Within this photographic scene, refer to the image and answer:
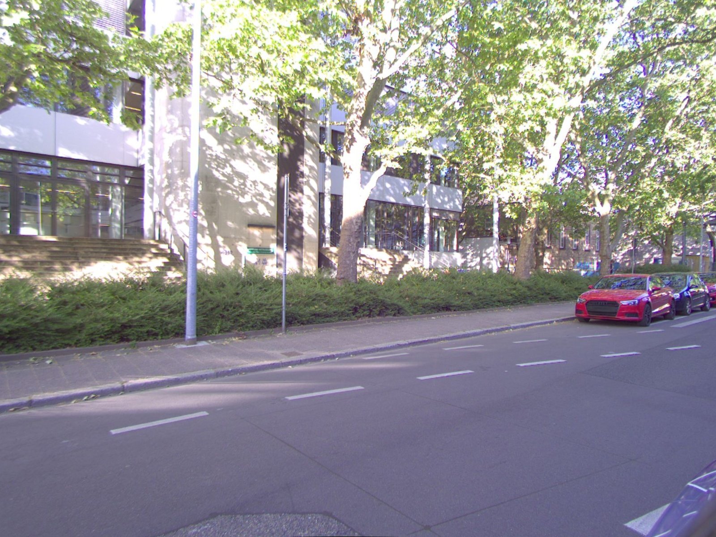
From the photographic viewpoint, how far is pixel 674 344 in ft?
29.3

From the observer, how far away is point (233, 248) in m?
17.2

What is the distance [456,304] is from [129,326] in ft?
29.9

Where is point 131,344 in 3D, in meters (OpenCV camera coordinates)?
(-3.82, 1.24, 7.39)

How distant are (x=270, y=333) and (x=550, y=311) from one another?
9887mm

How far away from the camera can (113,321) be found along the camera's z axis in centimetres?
734

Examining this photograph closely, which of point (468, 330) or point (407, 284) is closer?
point (468, 330)

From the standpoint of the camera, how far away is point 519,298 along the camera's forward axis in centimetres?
1596

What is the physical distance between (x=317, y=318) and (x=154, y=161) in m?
11.3

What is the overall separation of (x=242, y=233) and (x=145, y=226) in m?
3.49

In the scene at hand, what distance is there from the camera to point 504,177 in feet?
57.0

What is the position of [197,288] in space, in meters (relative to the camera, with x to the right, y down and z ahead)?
(-3.33, 0.40, 9.11)

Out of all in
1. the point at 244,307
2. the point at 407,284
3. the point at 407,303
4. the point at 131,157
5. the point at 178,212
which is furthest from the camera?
the point at 131,157

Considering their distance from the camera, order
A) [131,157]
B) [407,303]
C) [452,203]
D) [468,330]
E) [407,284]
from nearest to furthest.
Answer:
[468,330], [407,303], [407,284], [131,157], [452,203]

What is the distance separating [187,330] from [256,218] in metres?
10.4

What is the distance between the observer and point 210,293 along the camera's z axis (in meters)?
9.62

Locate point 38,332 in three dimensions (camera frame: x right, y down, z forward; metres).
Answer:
(-4.90, 0.95, 6.69)

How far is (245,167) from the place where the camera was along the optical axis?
17.5 meters

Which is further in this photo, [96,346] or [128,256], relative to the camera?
[128,256]

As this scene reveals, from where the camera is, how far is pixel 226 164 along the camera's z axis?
16922 millimetres

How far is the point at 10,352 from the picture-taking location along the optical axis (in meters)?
6.37

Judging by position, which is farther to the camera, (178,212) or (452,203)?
(452,203)

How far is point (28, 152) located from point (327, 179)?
12219 mm
